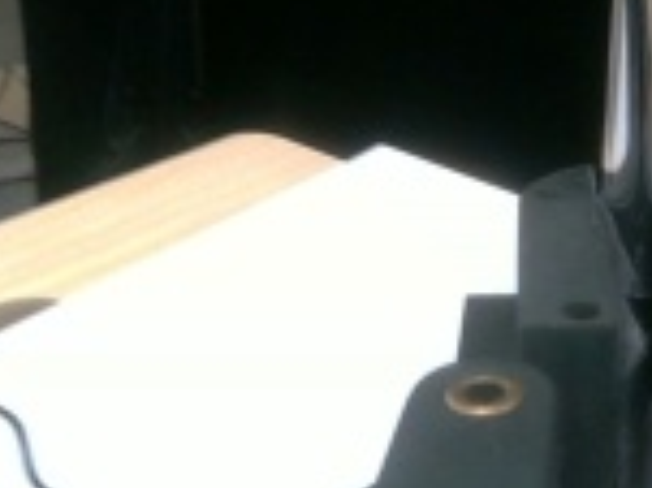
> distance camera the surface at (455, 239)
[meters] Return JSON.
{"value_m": 0.508}
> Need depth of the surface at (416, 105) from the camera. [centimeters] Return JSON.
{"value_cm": 131.2}
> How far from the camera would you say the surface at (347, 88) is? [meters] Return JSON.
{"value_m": 1.374}
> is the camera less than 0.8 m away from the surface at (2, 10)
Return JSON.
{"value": false}
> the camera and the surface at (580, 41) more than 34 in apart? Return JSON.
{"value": true}
